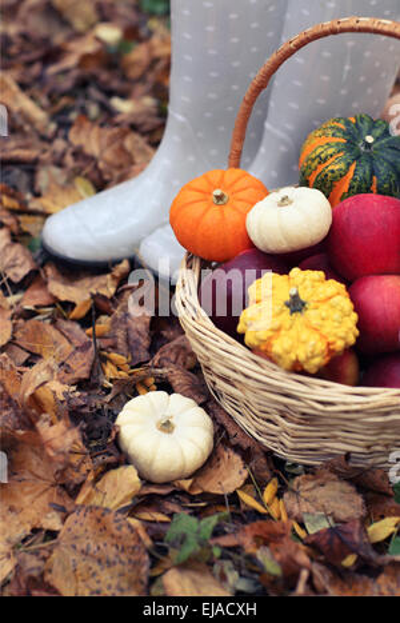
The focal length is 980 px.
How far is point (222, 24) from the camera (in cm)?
91.3
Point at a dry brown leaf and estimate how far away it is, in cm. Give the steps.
Position in the image: (99, 556)
Edge pixels: (55, 550), (148, 563)
Apparent size = √((148 − 55)² + (563 − 550)²) = 94 px
True size ≈ 6.9 cm
Distance = focal length × true size ÷ apparent size = 980 × 6.9 ÷ 94 = 71.9 cm
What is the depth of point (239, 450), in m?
0.810
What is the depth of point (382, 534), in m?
0.740
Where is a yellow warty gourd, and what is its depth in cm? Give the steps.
Position in the image: (299, 319)
Edge pixels: (242, 315), (355, 324)
Apparent size = √((355 − 242)² + (324 − 315)²) = 113 px
True size ≈ 8.5 cm
Distance = focal length × true size ÷ apparent size = 980 × 8.5 ÷ 113 = 73.7 cm
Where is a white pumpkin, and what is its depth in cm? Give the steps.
Position in the image: (164, 435)
Edge pixels: (119, 415), (208, 455)
Apparent size = √((208 − 119)² + (455 − 415)²) = 98 px
True size ≈ 7.8 cm
Distance = focal length × true size ÷ apparent size = 980 × 7.8 ÷ 98 = 78.0 cm
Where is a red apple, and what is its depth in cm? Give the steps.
Position in the image: (235, 287)
Edge pixels: (210, 316), (263, 254)
Apparent size = √((263 − 210)² + (316 − 254)²) = 82 px
True size ≈ 6.8 cm
Distance = focal length × true size ÷ apparent size = 980 × 6.8 ÷ 82 = 81.3 cm
